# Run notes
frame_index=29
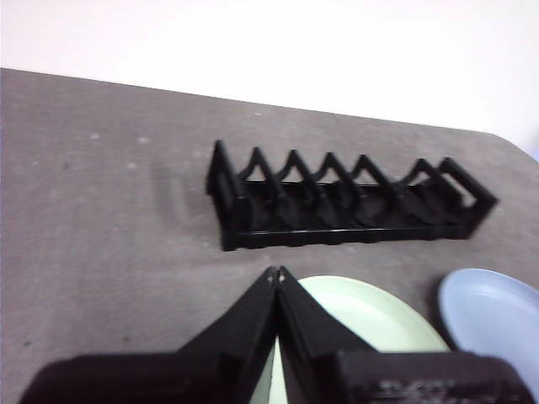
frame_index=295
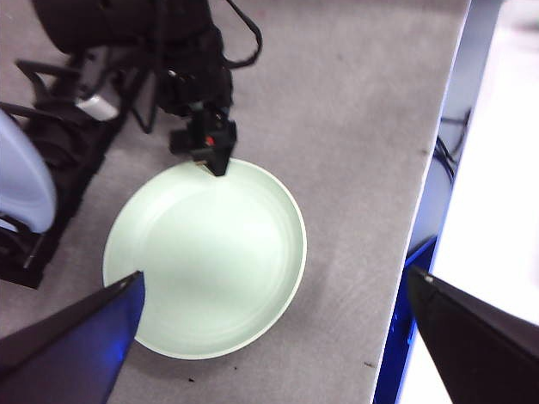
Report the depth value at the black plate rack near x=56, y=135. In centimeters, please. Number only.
45.2
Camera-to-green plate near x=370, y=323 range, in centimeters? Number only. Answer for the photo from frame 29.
40.0
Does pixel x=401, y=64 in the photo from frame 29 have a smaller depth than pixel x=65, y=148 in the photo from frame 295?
no
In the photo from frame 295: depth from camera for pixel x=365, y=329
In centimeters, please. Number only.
34.9
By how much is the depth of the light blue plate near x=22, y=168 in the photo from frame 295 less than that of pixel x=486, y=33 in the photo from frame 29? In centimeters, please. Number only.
51.2
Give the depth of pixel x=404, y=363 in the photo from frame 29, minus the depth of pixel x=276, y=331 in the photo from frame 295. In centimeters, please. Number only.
-30.6
